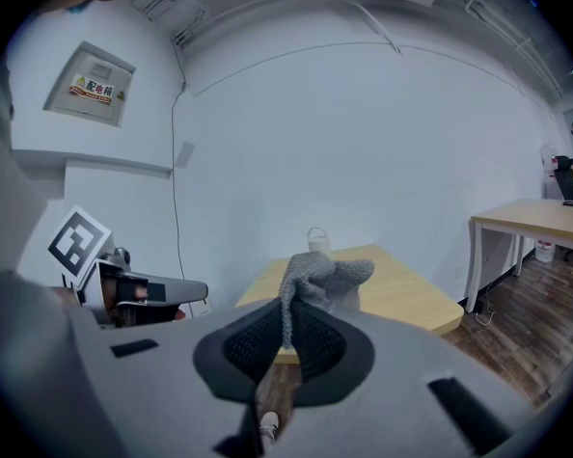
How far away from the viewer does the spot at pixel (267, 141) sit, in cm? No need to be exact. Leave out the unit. 76
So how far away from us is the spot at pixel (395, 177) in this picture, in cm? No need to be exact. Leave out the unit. 65
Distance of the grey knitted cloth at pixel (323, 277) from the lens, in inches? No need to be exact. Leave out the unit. 4
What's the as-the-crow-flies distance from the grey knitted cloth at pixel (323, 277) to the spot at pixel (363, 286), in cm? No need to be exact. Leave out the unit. 37
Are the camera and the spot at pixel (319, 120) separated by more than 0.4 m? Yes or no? Yes.
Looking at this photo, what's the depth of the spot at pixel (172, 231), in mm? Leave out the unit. 825
